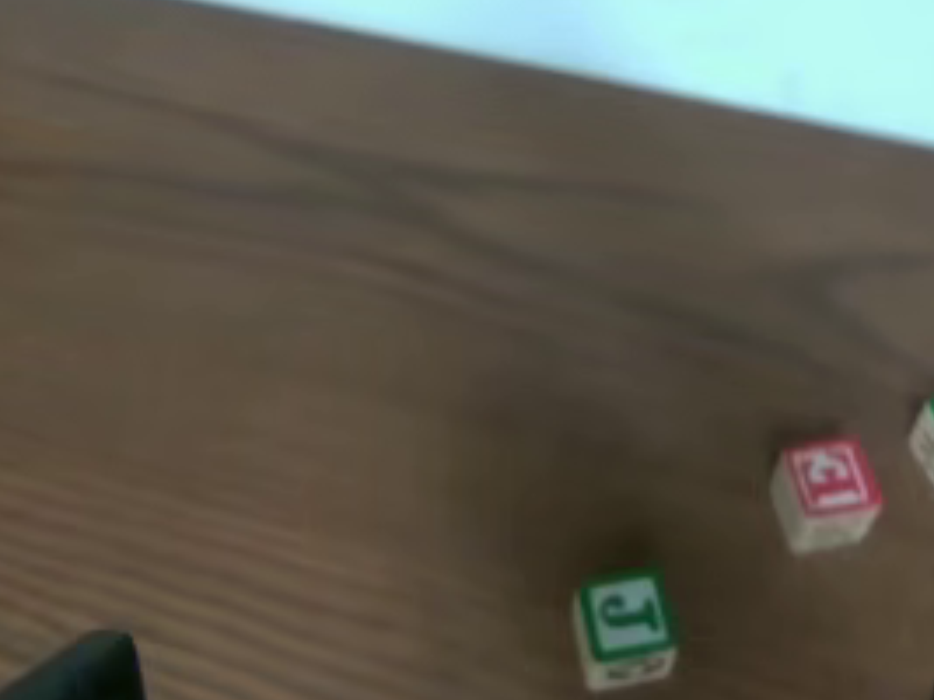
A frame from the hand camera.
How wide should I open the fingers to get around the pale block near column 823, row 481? 3.7 cm
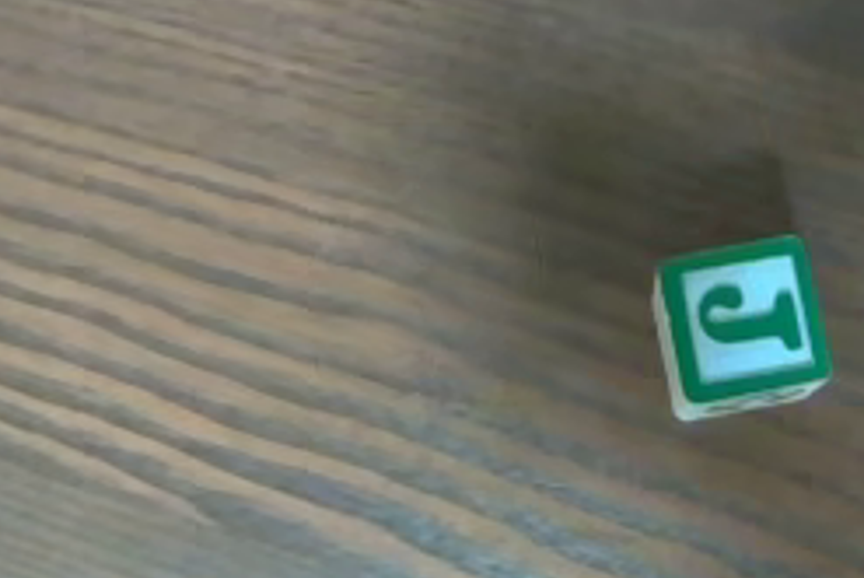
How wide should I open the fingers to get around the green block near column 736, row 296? 3.2 cm
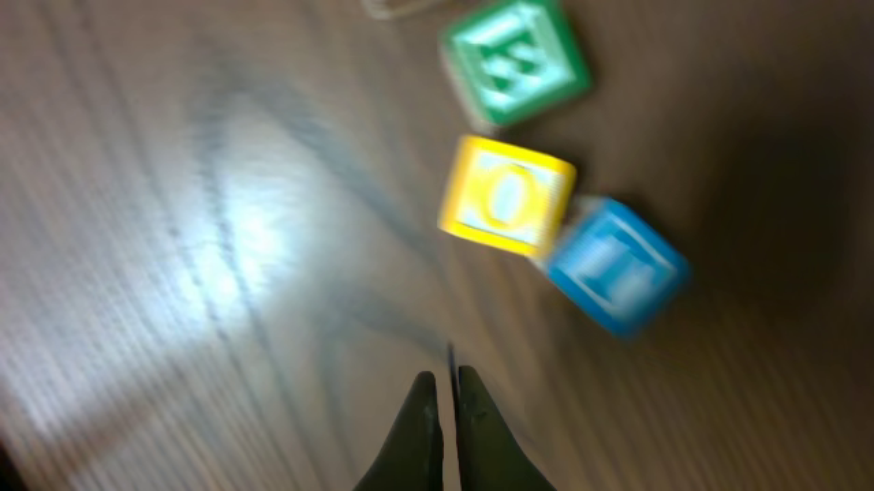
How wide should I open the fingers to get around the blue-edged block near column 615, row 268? 3.5 cm
